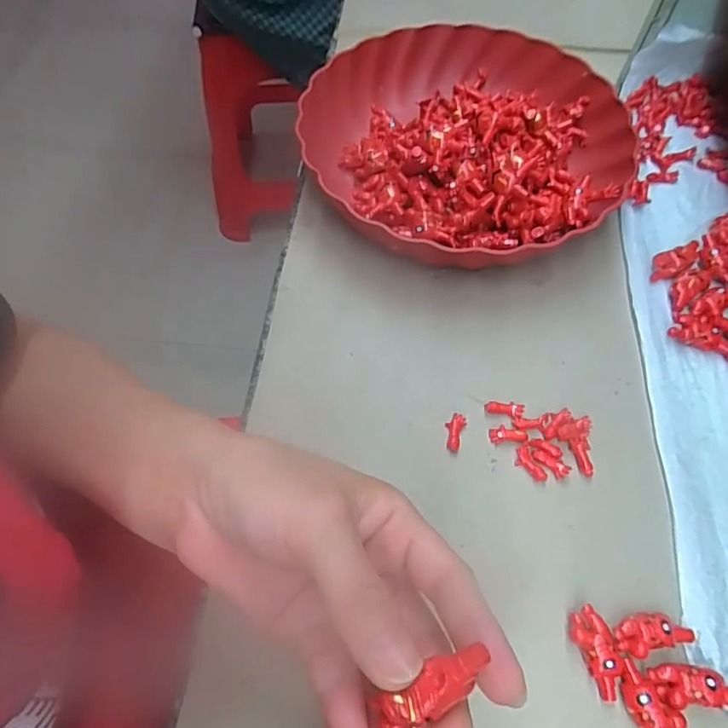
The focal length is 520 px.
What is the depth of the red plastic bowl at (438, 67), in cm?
40.2
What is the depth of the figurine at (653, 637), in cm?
26.4
